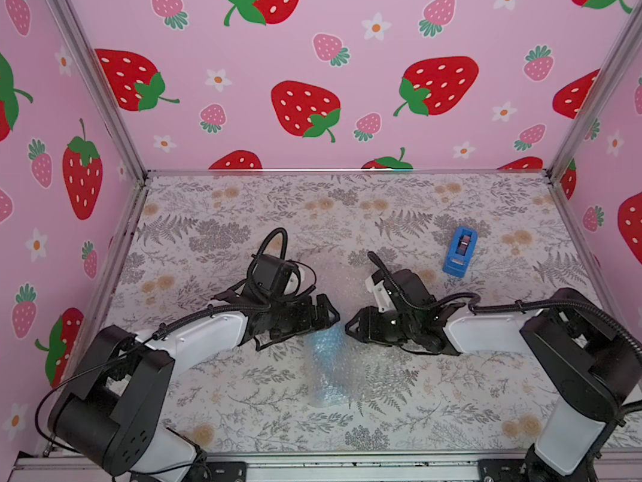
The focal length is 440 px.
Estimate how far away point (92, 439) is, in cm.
43.8
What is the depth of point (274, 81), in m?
1.06
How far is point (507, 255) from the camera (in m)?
1.06
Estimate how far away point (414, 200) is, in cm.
118.2
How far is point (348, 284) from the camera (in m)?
0.99
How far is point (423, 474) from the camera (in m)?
0.78
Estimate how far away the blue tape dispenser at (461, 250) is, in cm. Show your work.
Actual size ≈ 12.8 cm
Opposite edges: (452, 275), (470, 226)
Apparent size = √((470 − 452)² + (275 − 226)²) = 52 px
Distance = focal length × actual size ÷ apparent size = 440 × 12.8 ÷ 52 = 108.3 cm
